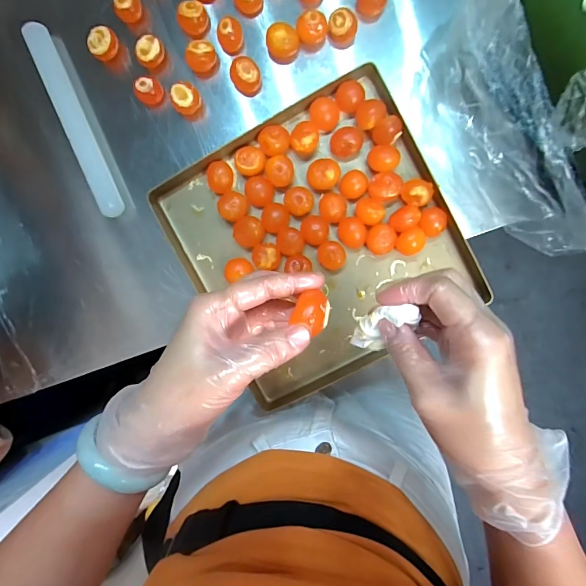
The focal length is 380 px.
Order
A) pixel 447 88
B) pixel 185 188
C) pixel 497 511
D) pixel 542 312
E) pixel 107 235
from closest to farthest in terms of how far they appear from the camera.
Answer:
pixel 497 511
pixel 447 88
pixel 185 188
pixel 107 235
pixel 542 312

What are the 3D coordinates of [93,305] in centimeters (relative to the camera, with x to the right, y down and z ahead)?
(-49.0, 3.0, 92.3)

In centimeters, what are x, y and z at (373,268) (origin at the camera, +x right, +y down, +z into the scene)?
(9.1, -2.7, 42.5)

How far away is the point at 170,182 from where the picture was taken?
1.374 ft

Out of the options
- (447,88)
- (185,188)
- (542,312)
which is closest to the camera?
(447,88)

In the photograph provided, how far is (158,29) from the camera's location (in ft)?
1.412

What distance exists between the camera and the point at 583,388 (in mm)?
1283

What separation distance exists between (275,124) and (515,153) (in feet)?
0.785

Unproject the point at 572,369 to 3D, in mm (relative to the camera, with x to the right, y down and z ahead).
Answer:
(963, 262, 1301)

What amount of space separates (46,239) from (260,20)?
2.129 ft

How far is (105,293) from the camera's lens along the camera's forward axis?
36.49 inches

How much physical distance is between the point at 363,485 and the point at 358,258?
0.228m

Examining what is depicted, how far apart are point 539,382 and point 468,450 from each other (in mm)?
1453

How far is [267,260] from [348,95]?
0.631 ft

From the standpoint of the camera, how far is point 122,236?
0.905m

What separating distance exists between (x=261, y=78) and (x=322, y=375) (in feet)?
1.117

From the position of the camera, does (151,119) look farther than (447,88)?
Yes

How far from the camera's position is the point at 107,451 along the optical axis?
0.729 ft

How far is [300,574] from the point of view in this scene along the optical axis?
234mm

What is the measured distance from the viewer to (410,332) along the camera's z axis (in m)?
0.229

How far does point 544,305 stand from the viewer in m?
1.318

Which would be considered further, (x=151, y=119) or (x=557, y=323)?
(x=557, y=323)

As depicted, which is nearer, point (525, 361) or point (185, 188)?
point (185, 188)
